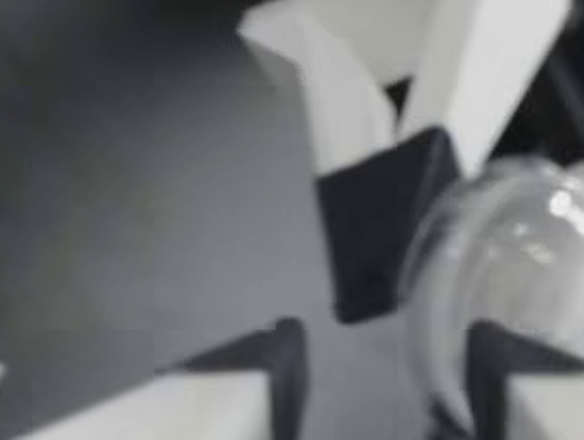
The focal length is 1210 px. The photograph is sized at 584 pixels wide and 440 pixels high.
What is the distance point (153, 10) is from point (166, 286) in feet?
0.373

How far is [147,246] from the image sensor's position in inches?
16.10

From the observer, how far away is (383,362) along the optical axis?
0.483 meters

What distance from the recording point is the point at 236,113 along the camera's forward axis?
47.5 cm

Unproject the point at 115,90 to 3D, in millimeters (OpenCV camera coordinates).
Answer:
(-61, -44, 429)

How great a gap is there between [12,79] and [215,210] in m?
0.087

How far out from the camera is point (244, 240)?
1.470ft

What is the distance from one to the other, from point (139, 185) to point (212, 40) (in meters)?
0.088

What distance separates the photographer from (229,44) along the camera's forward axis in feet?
1.600

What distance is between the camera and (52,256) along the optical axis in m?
0.376

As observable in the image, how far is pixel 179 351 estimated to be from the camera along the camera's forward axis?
15.74 inches

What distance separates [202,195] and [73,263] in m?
0.073

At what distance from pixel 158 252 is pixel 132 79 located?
6.7cm

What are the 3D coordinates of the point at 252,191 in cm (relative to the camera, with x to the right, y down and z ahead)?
(-1.5, -1.1, 46.4)

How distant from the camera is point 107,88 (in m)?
0.427

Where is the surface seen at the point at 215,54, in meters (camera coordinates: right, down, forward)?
(-0.029, -0.064, 0.479)

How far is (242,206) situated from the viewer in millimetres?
456
